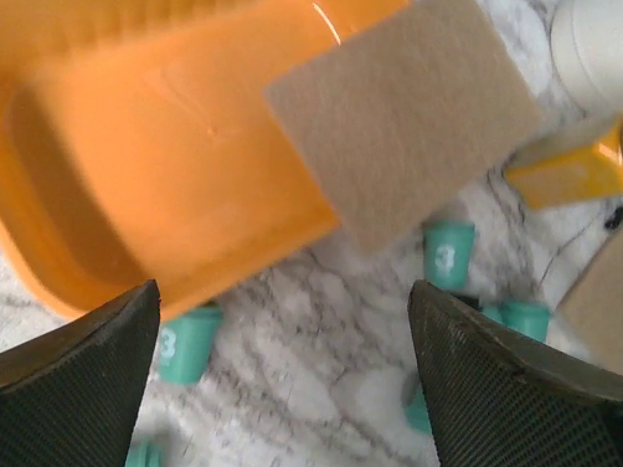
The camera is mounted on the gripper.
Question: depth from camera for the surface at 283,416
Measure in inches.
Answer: The depth is 11.6 in.

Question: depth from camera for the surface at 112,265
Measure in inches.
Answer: The depth is 10.5 in.

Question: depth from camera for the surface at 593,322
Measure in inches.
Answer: The depth is 15.0 in.

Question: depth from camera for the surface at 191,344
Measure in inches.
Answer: The depth is 10.0 in.

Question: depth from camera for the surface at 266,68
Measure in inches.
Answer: The depth is 12.2 in.

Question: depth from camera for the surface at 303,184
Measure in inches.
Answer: The depth is 12.2 in.

